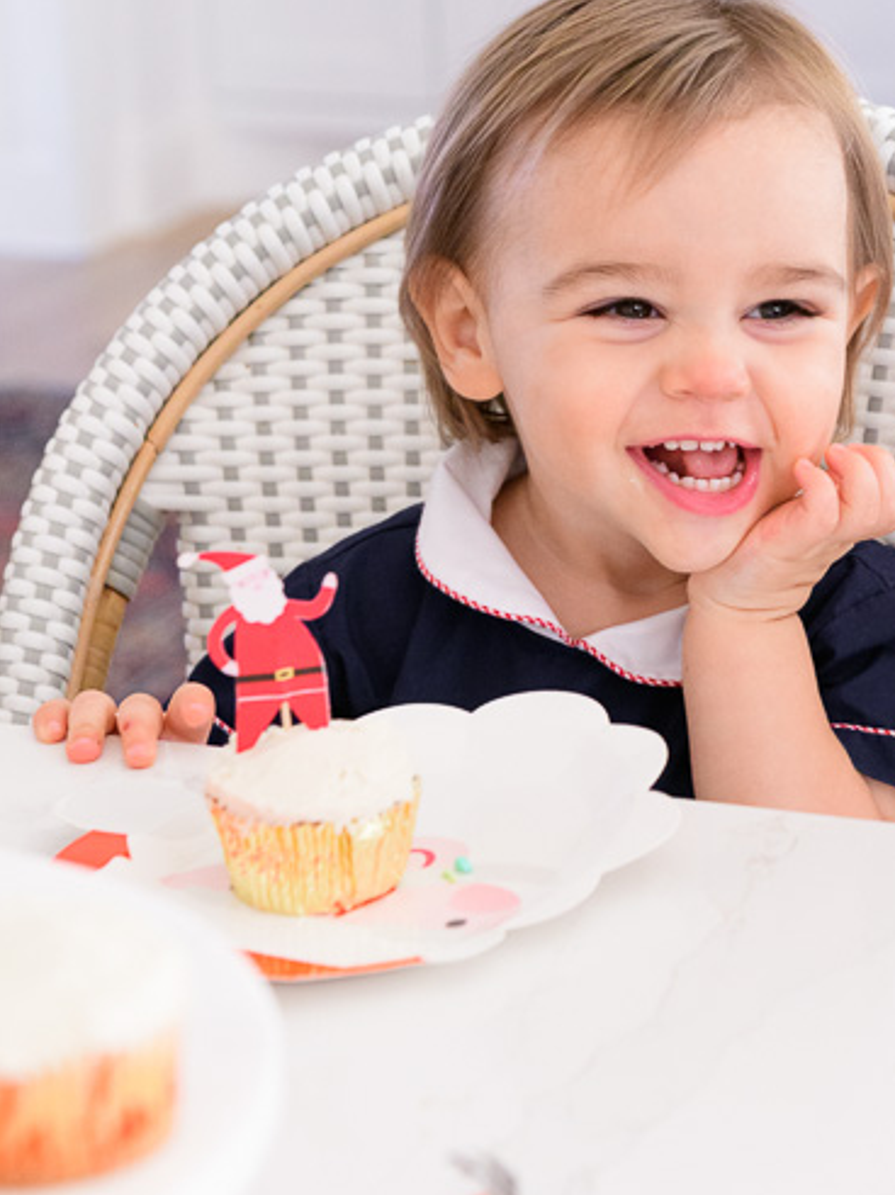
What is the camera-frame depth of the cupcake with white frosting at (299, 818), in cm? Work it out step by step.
Opposite edges: (205, 794), (419, 794)
Physical size across the line of sight ~ 7.3 cm
Size in the image = 419 - 205 = 214 px
Focal length ~ 2880 px
Depth = focal length * physical size / size in the image = 2880 * 7.3 / 214 = 98.2 cm
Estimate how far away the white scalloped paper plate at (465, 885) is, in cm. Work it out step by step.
Opposite edges: (101, 862), (666, 760)
Physical size across the line of sight ~ 21.0 cm
Size in the image = sqrt((666 - 101)**2 + (862 - 760)**2) = 574 px
Depth = focal length * physical size / size in the image = 2880 * 21.0 / 574 = 105.4 cm
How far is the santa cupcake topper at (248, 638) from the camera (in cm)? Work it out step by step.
Opposite edges: (242, 551), (242, 751)
Physical size across the line of sight ~ 7.3 cm
Size in the image = 751 - 551 = 200 px
Depth = focal length * physical size / size in the image = 2880 * 7.3 / 200 = 105.1 cm
